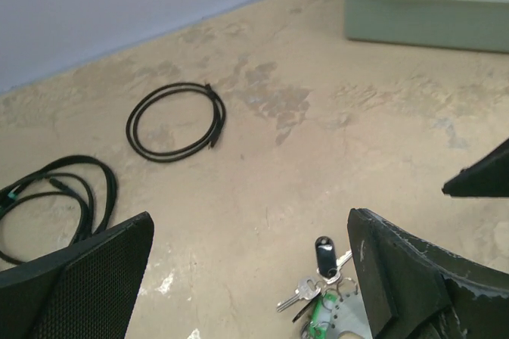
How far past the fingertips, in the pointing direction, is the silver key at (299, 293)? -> ~5.0 cm
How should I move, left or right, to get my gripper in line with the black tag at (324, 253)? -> right
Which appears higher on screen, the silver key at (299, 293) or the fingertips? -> the fingertips
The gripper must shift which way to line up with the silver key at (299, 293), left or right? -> right
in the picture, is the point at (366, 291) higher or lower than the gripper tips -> lower
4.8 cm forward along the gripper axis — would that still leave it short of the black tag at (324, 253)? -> yes
